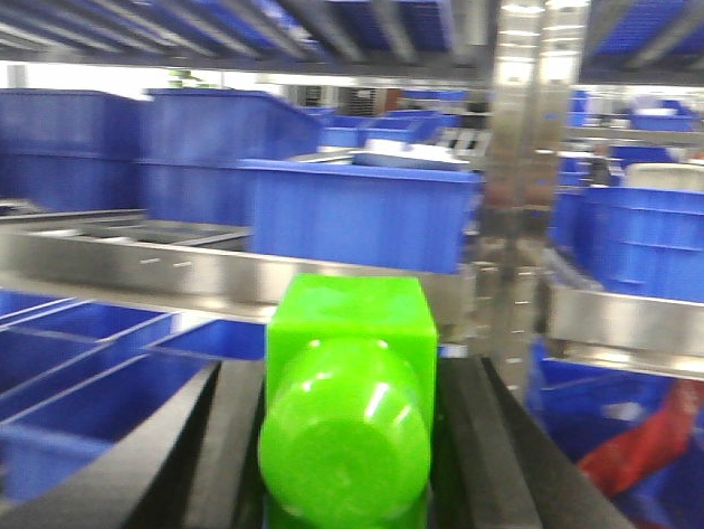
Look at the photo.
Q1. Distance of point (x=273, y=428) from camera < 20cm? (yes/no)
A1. yes

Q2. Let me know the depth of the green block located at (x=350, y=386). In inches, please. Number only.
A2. 3.5

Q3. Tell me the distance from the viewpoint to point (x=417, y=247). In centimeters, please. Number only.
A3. 85.3

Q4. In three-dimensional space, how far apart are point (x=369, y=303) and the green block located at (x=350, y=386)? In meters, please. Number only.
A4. 0.026

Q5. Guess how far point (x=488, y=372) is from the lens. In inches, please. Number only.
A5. 4.5

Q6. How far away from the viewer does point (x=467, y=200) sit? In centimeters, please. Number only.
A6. 82.8

